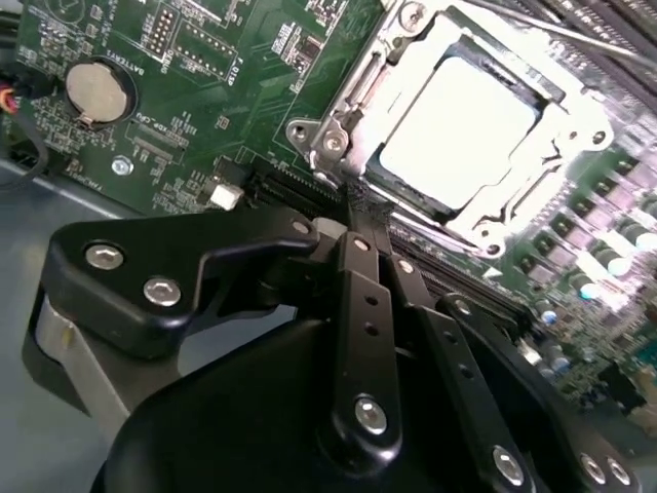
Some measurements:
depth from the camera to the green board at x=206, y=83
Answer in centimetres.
14.1 cm.
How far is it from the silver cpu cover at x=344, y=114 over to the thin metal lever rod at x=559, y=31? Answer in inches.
2.9 in.
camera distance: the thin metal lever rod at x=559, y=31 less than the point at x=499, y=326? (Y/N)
Y.
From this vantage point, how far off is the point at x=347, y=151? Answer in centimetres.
14.6 cm.
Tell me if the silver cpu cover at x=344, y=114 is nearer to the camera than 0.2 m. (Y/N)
Y.
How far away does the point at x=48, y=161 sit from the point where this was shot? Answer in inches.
5.9 in.
